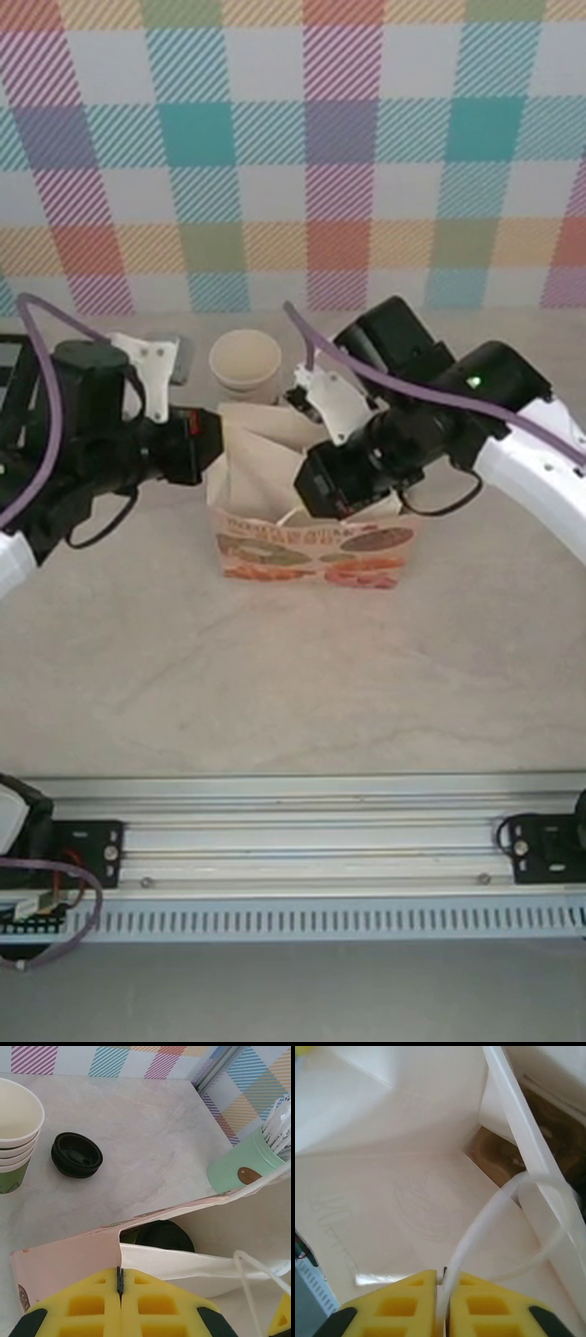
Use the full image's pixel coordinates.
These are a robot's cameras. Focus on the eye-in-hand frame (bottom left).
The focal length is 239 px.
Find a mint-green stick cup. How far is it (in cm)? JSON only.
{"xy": [240, 1164], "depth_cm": 50.5}
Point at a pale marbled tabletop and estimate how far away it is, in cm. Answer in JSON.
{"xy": [141, 1119], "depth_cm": 57.9}
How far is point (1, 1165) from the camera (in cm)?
27.0
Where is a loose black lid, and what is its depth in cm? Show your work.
Position in the image: (77, 1154)
Edge pixels: (52, 1148), (100, 1164)
Span in pixels = sqrt((100 - 52)^2 + (1164 - 1148)^2) = 51 px
Real span: about 8.6 cm
Depth = focal length * real span / span in pixels = 239 * 8.6 / 51 = 40.3 cm
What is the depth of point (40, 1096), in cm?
48.3
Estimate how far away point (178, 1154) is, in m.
0.578
